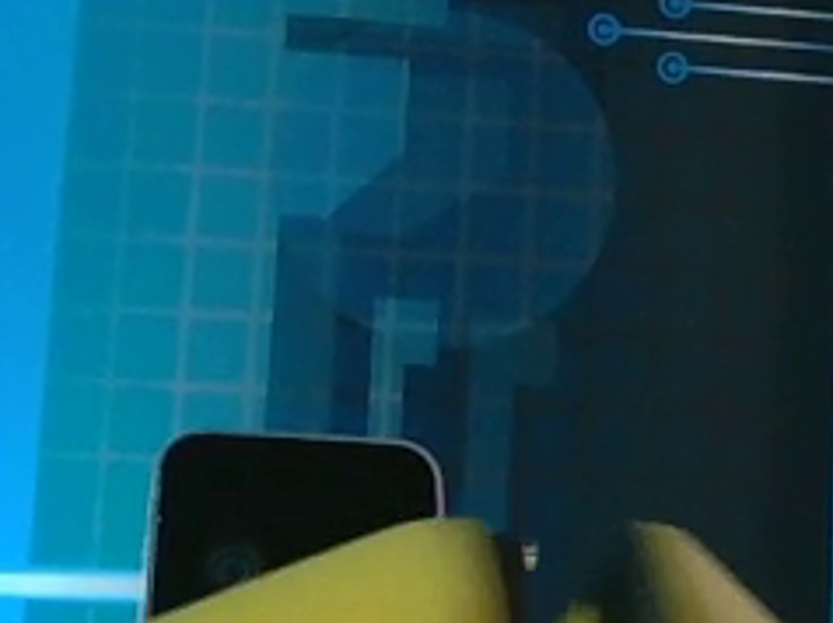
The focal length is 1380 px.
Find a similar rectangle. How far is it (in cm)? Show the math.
Location: (292, 491)
Endpoints: (151, 532), (405, 441)
Span in the image = sqrt((405 - 151)**2 + (532 - 441)**2) = 270 px
Physical span ~ 3.9 cm
Depth = focal length * physical span / span in the image = 1380 * 3.9 / 270 = 19.9 cm
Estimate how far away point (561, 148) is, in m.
0.741
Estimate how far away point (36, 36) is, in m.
0.707
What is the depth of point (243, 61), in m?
0.722
